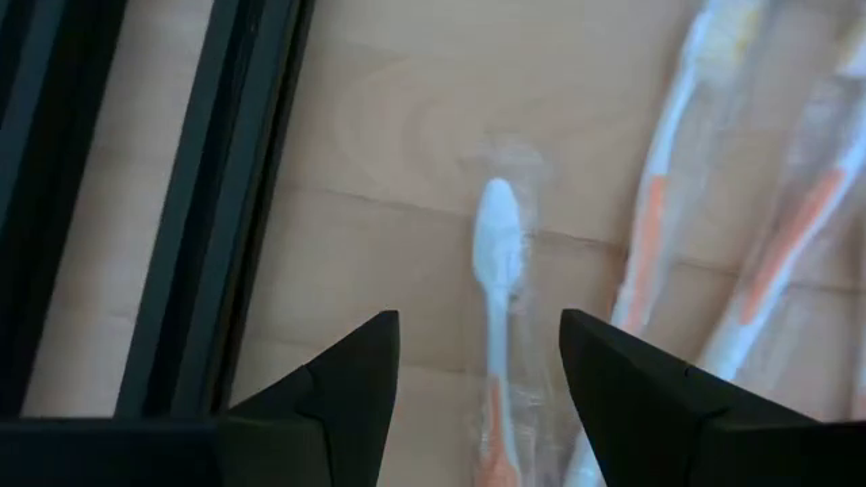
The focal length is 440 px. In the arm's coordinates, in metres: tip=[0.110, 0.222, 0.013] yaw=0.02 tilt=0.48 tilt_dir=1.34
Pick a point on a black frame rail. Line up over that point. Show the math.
Black frame rail: pixel (58, 33)
Where the gripper would land: (456, 318)
Gap right in the picture ≈ -0.119 m
Gap up in the picture ≈ 0.084 m
Picture right, in the arm's axes = (cos(yaw), sin(yaw)) = (cos(0.02), sin(0.02)) = (1.000, 0.020)
Picture up, in the arm's axes = (-sin(yaw), cos(yaw)) = (-0.020, 1.000)
Move = gap right * picture right + gap up * picture up = -0.119 * (1.000, 0.020) + 0.084 * (-0.020, 1.000) = (-0.121, 0.082) m
New position = tip + move = (0.110, 0.222) + (-0.121, 0.082) = (-0.011, 0.304) m
Distance to move = sqrt((-0.121)^2 + 0.082^2) = 0.146 m
Lined up already (within 0.02 m)? 0.146 >= 0.02, so no
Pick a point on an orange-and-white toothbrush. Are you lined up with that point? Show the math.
Orange-and-white toothbrush: pixel (753, 303)
Where the gripper would land: (456, 318)
Gap right in the picture ≈ 0.099 m
Gap up in the picture ≈ 0.004 m
Picture right, in the arm's axes = (cos(yaw), sin(yaw)) = (cos(0.02), sin(0.02)) = (1.000, 0.020)
Picture up, in the arm's axes = (-sin(yaw), cos(yaw)) = (-0.020, 1.000)
Move = gap right * picture right + gap up * picture up = 0.099 * (1.000, 0.020) + 0.004 * (-0.020, 1.000) = (0.099, 0.006) m
New position = tip + move = (0.110, 0.222) + (0.099, 0.006) = (0.209, 0.228) m
Distance to move = sqrt(0.099^2 + 0.006^2) = 0.099 m
Lined up (within 0.02 m)? 0.099 >= 0.02, so no
